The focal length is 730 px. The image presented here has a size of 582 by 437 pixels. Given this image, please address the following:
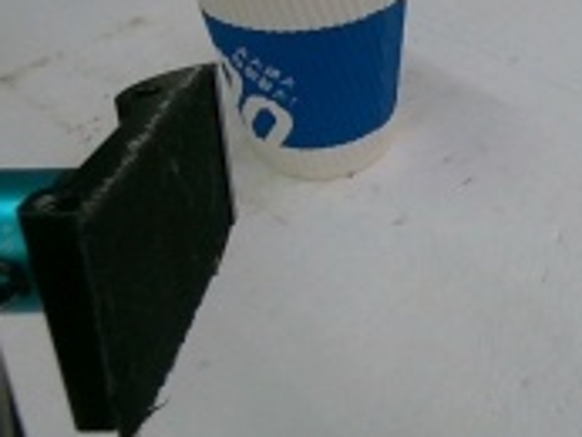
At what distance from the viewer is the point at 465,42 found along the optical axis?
33.7 centimetres

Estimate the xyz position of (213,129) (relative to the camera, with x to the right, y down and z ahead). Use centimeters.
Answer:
(-1.1, -1.3, 10.8)

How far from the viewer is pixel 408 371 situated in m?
0.215

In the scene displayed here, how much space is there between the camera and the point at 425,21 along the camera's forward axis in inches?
14.01

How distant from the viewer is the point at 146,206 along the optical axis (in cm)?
8.8

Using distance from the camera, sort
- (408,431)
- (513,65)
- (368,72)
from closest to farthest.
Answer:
(408,431) → (368,72) → (513,65)

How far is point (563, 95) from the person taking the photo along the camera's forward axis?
0.297 metres

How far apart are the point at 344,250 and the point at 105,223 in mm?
177

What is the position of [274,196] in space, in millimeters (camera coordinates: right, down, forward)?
(-5, -8, 277)

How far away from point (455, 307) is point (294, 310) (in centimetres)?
5.1

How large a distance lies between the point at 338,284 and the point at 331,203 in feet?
0.127

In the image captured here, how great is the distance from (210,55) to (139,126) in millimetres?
273

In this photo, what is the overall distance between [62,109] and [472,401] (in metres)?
0.223

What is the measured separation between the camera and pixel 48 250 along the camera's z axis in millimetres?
77

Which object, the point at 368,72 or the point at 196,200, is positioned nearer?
the point at 196,200

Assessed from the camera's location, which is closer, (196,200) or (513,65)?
(196,200)

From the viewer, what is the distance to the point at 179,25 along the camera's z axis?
382 millimetres

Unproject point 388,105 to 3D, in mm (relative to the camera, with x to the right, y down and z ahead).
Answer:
(36, -42, 267)

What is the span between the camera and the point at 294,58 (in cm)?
23.9

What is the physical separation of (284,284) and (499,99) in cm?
12.8

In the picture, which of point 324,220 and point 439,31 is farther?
point 439,31

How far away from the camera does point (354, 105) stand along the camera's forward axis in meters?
0.255

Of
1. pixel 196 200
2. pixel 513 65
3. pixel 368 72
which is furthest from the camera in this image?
pixel 513 65
